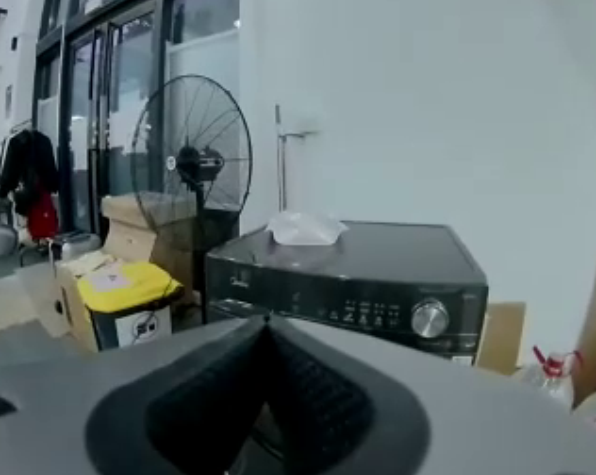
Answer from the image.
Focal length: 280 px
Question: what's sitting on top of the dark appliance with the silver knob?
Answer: there's a whitish, crumpled-looking plastic packet on top of it.

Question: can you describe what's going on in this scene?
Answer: it's an indoor space with a pale wall and tall dark-framed glass doors on the left. a dark front-panel appliance with a round knob stands by the wall, with a fan, cardboard boxes and a yellow-lidded bin off to the left. the dark gripper shows at the bottom of the view.

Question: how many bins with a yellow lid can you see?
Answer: just one

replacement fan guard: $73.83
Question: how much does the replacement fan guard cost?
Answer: the replacement fan guard costs $73.83.

Question: Depth estimate for the point at (36,104), please. In centimetres, please.
Answer: 269.5 cm

